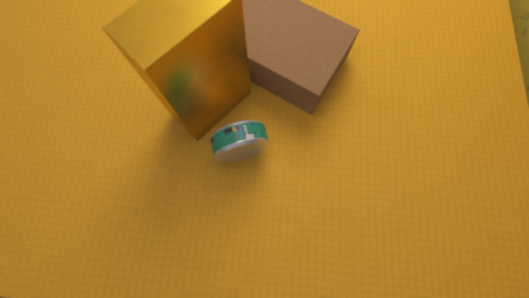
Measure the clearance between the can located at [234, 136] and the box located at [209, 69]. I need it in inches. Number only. 1.1
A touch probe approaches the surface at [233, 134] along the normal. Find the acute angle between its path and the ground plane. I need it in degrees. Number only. 82
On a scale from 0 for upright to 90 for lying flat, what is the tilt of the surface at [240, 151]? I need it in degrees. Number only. 0
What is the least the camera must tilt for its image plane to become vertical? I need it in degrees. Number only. 74
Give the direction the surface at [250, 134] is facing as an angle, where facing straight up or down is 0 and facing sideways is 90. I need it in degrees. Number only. 23
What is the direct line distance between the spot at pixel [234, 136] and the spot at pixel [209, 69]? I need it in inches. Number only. 3.6
